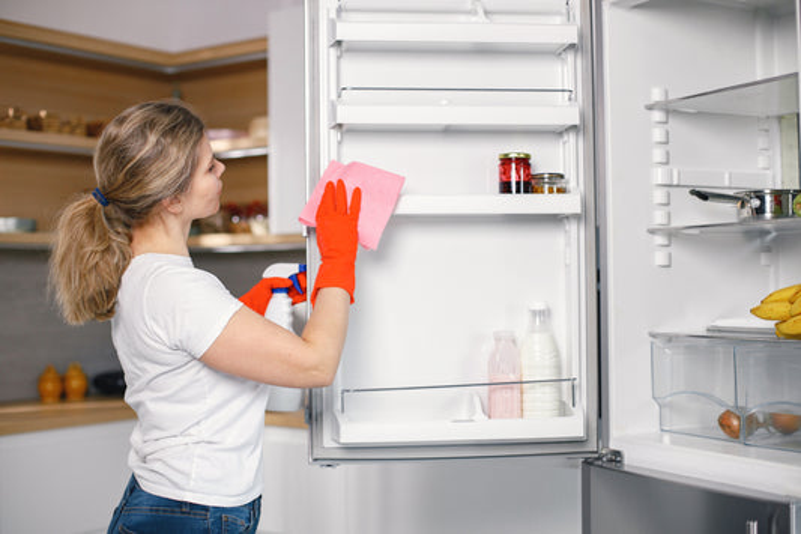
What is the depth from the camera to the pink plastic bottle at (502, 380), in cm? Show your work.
Edge pixels: (504, 330), (504, 419)
Physical size across the line of sight ≈ 15.5 cm
Size in pixels = 419 - 330 = 89 px
Focal length ≈ 860 px
Distance = focal length × physical size / size in pixels = 860 × 15.5 / 89 = 149.8 cm
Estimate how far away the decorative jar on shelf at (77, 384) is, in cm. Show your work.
Edge pixels: (76, 362), (75, 401)
Physical size across the line of sight ≈ 13.9 cm
Size in pixels = √((76 - 75)² + (401 - 362)²) = 39 px
Distance = focal length × physical size / size in pixels = 860 × 13.9 / 39 = 306.5 cm
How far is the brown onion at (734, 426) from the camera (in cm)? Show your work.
Edge pixels: (717, 419), (760, 426)
Physical size across the line of sight ≈ 7.5 cm
Size in pixels = √((760 - 717)² + (426 - 419)²) = 44 px
Distance = focal length × physical size / size in pixels = 860 × 7.5 / 44 = 146.6 cm
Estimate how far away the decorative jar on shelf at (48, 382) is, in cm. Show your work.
Edge pixels: (50, 365), (50, 403)
Physical size across the line of sight ≈ 13.6 cm
Size in pixels = 403 - 365 = 38 px
Distance = focal length × physical size / size in pixels = 860 × 13.6 / 38 = 307.8 cm
